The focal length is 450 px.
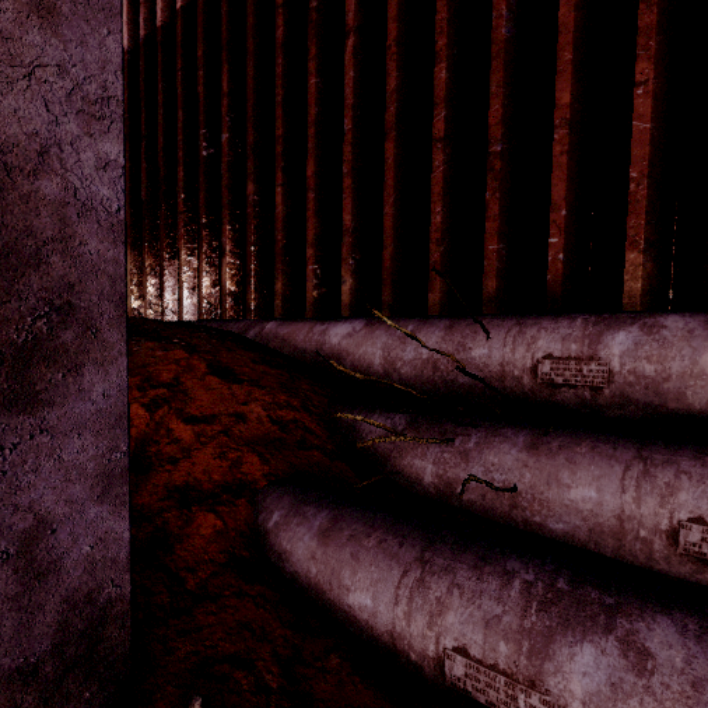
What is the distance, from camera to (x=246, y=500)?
7.82 feet

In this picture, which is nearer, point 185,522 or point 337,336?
point 185,522

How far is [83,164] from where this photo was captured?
1358 millimetres

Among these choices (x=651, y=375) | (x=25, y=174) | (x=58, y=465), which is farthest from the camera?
(x=651, y=375)

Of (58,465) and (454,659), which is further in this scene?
(454,659)

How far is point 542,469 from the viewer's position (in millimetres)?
2436

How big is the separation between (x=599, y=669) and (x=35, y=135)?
2315 mm

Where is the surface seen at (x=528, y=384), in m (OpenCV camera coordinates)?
(1.13, 0.20, 3.04)

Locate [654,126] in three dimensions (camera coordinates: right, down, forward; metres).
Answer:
(2.02, -1.54, 3.24)

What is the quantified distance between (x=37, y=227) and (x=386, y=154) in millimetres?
3724

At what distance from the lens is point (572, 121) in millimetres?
3524

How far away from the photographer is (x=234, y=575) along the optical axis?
79.5 inches

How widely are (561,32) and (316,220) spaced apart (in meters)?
2.61

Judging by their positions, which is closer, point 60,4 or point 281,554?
point 60,4

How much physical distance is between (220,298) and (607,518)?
206 inches

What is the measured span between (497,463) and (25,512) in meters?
2.21

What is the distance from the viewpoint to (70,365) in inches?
52.8

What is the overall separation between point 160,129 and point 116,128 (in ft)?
20.4

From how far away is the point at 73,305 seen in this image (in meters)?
1.34

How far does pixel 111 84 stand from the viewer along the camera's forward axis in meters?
1.42

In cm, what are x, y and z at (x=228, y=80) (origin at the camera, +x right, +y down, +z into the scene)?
(-164, -351, 574)

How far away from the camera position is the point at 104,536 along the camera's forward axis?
144cm

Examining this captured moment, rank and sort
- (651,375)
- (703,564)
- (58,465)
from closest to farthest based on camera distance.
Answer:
(58,465)
(703,564)
(651,375)
